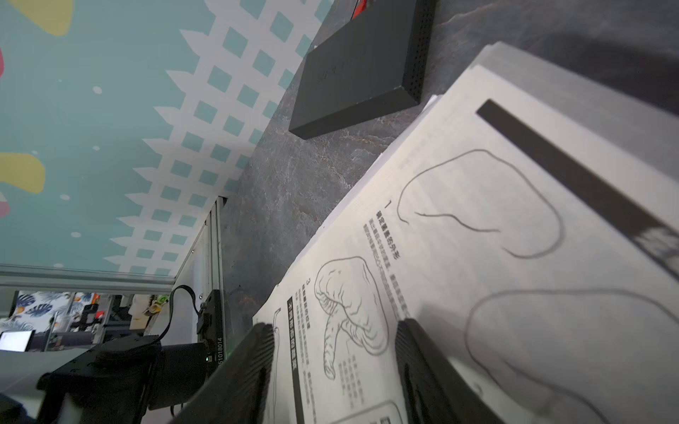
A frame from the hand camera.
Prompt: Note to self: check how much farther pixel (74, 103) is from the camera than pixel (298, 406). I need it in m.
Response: 0.196

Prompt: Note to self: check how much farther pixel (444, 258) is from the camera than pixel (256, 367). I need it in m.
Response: 0.024

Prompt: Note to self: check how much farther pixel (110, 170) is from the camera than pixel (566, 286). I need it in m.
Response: 0.341

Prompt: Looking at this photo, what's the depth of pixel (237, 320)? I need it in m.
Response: 0.316

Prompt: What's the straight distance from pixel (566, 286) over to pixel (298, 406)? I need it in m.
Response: 0.152

